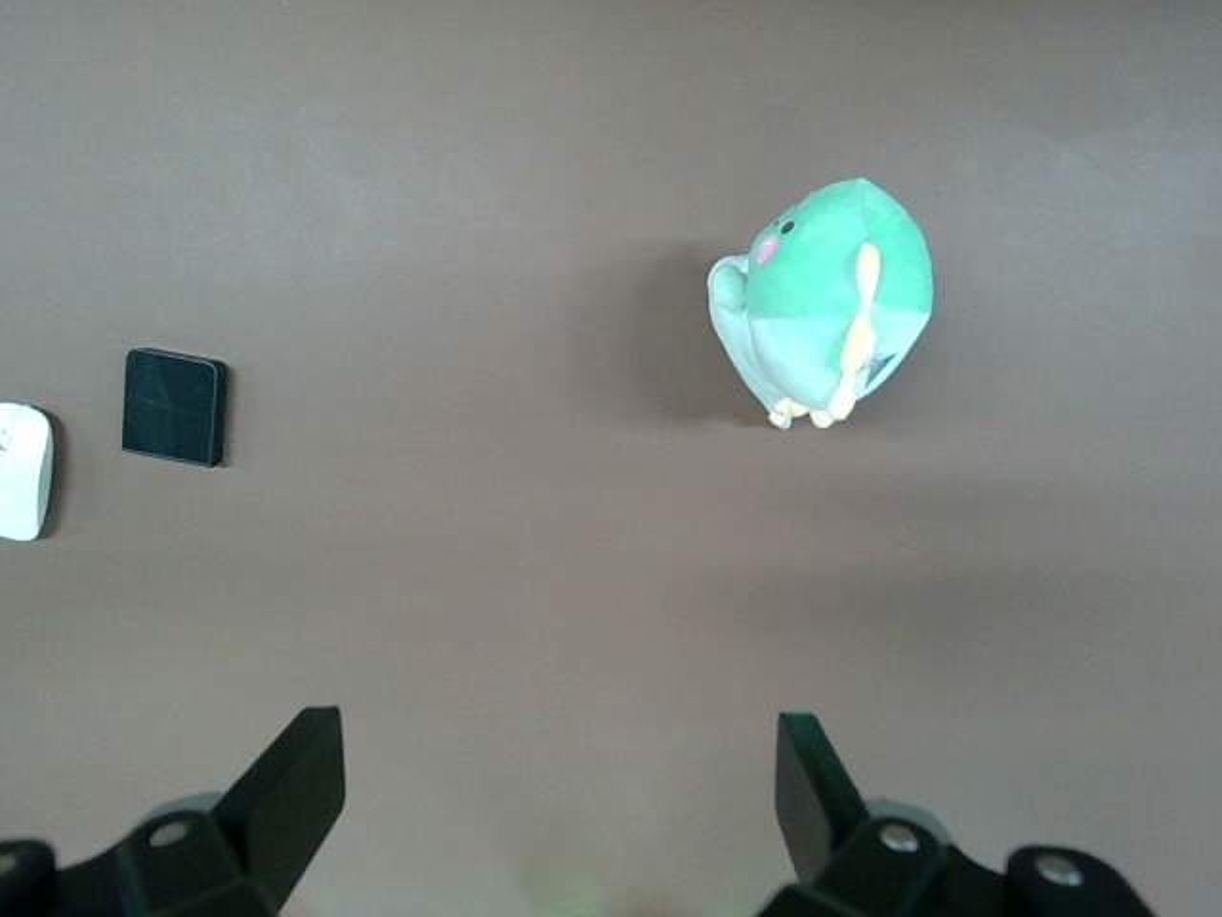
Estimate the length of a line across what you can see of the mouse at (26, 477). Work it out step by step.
True span ≈ 11.1 cm
Opposite edges: (26, 405), (26, 539)
Span in the image = 539 - 405 = 134 px
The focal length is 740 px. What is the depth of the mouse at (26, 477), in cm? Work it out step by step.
Distance from the camera = focal length · true span / span in the image = 740 · 11.1 / 134 = 61.3 cm
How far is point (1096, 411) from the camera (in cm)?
56.0
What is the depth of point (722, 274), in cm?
48.1
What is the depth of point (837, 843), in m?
0.112
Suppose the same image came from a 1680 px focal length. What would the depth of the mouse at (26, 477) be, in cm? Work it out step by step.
Distance from the camera = focal length · true span / span in the image = 1680 · 11.1 / 134 = 139.2 cm
